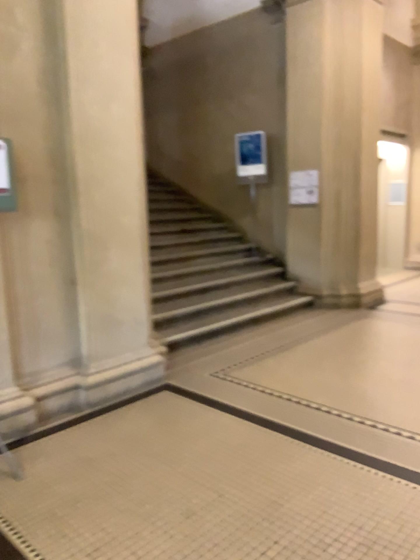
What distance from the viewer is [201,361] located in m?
4.37

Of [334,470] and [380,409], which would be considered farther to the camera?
[380,409]

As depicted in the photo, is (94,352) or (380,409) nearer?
(380,409)

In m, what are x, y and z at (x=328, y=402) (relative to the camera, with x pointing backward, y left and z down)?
(-3.36, -0.83, 0.88)

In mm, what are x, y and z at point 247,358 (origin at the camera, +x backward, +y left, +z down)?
(-4367, -336, 744)

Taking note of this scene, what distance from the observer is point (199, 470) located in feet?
8.35

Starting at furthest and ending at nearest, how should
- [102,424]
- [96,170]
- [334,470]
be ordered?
[96,170] > [102,424] > [334,470]

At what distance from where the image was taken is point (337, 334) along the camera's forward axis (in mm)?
4996

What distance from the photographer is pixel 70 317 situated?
11.3 feet

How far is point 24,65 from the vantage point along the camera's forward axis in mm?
3000

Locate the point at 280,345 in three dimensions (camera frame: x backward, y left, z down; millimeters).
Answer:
(-4707, -689, 671)

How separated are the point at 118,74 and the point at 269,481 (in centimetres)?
288

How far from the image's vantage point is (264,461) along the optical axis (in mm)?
2619

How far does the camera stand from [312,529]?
2.06 meters

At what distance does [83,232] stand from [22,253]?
0.45m

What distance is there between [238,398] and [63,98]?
8.04 feet

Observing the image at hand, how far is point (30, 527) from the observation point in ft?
6.98

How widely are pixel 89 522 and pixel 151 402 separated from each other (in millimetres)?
1332

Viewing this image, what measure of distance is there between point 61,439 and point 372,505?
1.84 m

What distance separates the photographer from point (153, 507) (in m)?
2.25

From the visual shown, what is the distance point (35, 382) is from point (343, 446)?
204 cm

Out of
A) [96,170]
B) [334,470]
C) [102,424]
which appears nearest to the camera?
[334,470]
